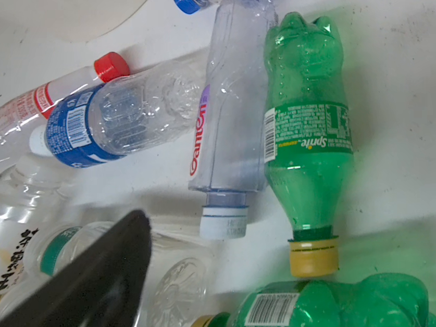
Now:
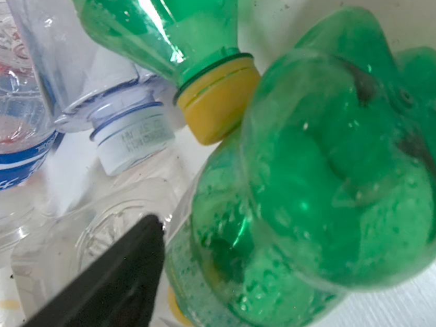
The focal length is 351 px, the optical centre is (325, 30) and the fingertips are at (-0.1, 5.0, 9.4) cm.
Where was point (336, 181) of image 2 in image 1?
out of view
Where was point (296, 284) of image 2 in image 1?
out of view
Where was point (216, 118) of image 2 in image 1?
[310, 269]
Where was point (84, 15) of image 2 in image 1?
[276, 166]
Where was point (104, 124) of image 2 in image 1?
[216, 205]
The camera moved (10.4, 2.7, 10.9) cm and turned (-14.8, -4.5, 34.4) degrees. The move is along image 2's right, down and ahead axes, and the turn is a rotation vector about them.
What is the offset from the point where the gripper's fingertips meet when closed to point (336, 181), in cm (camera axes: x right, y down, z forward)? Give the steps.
In image 1: out of view, so can't triangulate
Depth ≈ 7.6 cm
Right of the camera ≈ 0.2 cm
Down from the camera ≈ 3.1 cm
From the fingertips = (right, down, depth) − fingertips = (0.2, 3.1, 7.6) − (-0.1, 5.0, 9.4) = (0.3, -1.9, -1.8) cm
If I closed now, would that point be between the fingertips? no
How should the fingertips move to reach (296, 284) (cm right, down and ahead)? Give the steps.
In image 1: out of view, so can't triangulate
Depth ≈ 9.5 cm
Right of the camera ≈ -0.8 cm
Down from the camera ≈ 6.5 cm
From the fingertips = (right, down, depth) − fingertips = (-0.8, 6.5, 9.5) − (-0.1, 5.0, 9.4) = (-0.7, 1.5, 0.1) cm
If I closed now, would that point be between the fingertips? maybe
